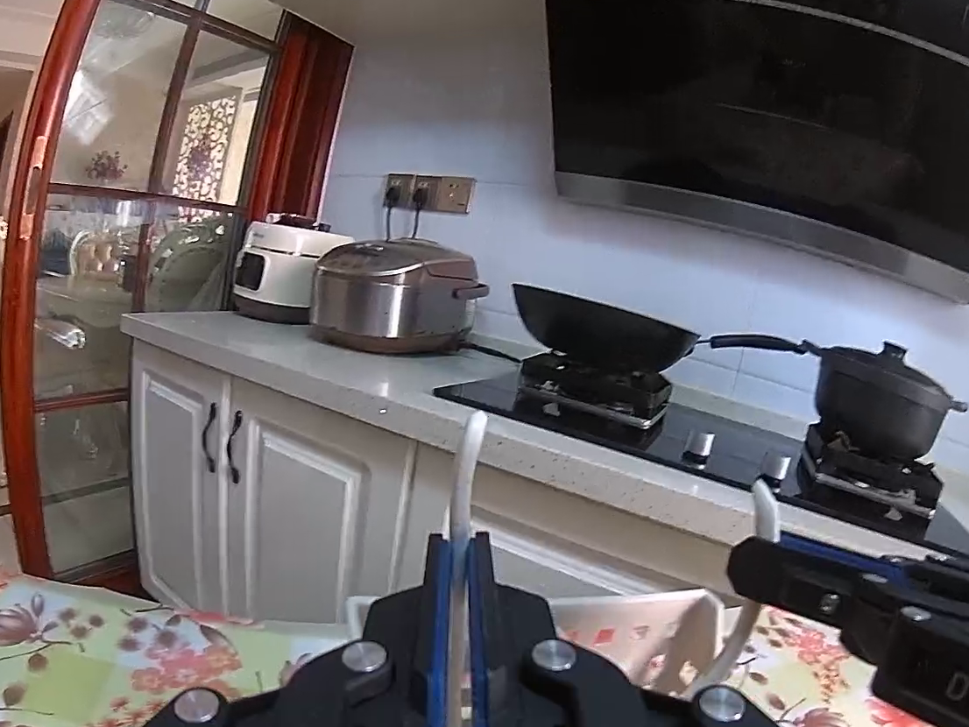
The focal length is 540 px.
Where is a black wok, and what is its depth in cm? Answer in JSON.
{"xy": [594, 333], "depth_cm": 73.5}
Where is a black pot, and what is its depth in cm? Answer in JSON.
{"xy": [891, 408], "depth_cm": 55.4}
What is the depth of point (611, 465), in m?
0.553
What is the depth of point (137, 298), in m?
1.173
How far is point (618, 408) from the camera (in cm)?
76.7
